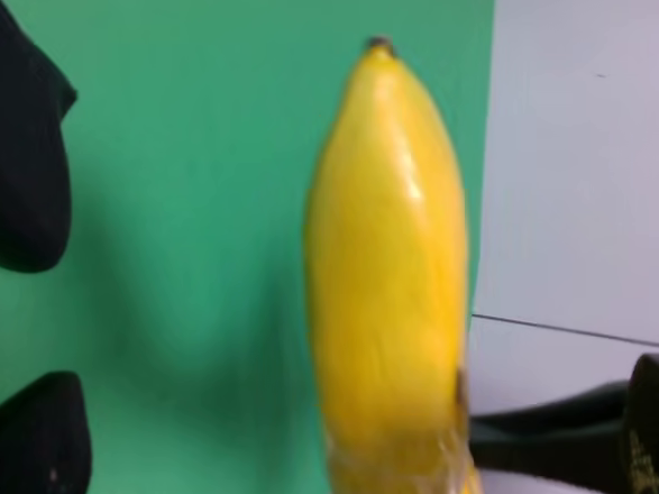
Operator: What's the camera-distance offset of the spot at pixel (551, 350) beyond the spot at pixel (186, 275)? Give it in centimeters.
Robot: 32.8
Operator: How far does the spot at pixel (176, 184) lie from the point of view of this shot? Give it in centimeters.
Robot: 28.9
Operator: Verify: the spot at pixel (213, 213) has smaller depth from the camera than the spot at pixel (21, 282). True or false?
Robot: False.
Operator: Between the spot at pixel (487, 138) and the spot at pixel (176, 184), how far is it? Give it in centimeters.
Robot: 40.5
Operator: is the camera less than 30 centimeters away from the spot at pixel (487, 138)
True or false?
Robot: False.
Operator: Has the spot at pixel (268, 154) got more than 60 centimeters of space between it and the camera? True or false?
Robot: False.
